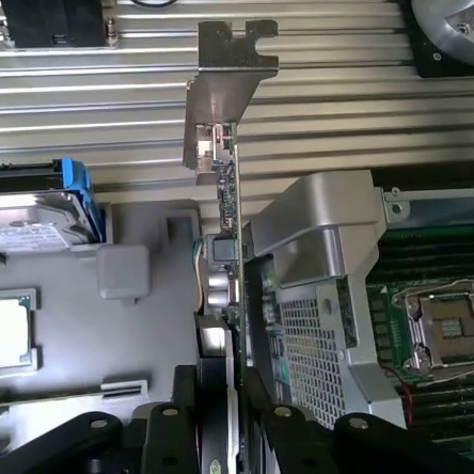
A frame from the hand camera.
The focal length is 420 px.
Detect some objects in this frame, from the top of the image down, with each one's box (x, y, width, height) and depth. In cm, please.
- round silver metal part: [208, 271, 20, 19]; 14.6 cm
- round silver metal part: [207, 289, 23, 20]; 14.5 cm

